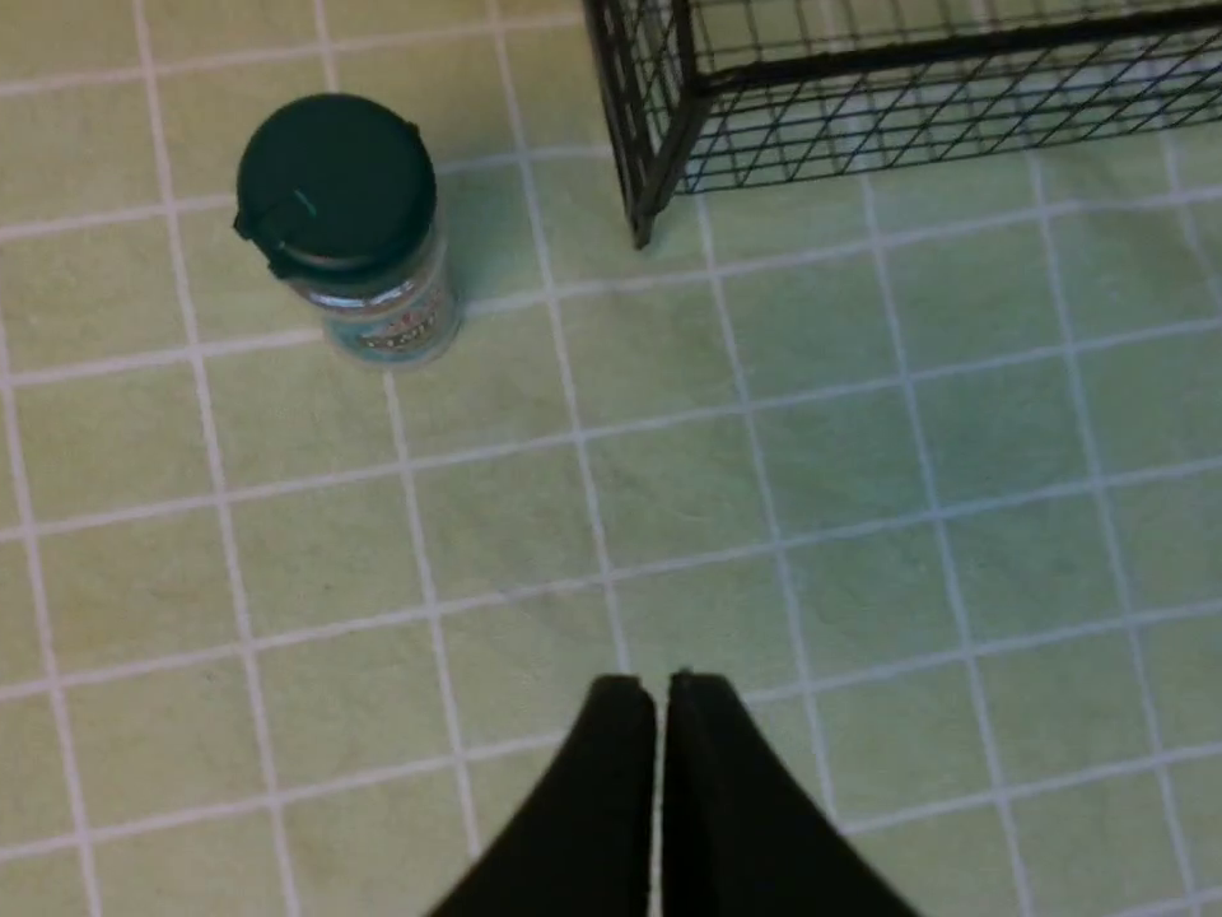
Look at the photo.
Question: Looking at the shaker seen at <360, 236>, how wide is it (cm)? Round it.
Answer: 3 cm

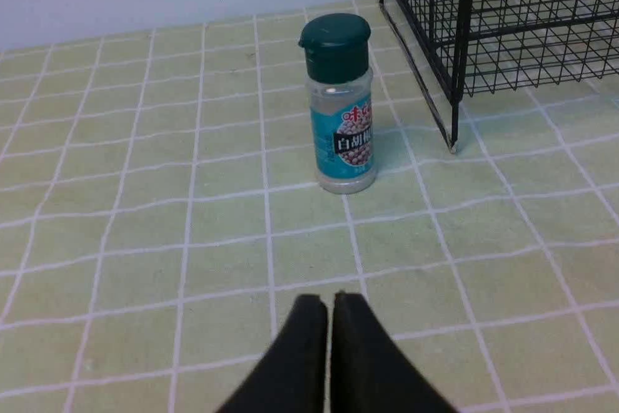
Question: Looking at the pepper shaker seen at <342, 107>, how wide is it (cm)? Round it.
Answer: 3 cm

